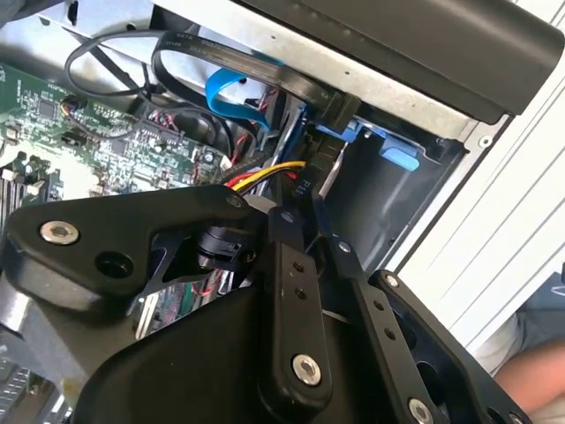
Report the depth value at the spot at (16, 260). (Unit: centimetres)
6.3 centimetres.
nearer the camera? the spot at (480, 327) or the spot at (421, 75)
The spot at (421, 75).
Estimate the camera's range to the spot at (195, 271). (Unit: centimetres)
10.7 centimetres.
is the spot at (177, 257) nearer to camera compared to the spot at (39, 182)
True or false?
True.
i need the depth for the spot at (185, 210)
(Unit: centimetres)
9.5 centimetres.
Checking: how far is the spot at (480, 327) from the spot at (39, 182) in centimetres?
50.1 centimetres.
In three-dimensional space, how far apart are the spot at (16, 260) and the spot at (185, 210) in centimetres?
4.0 centimetres.
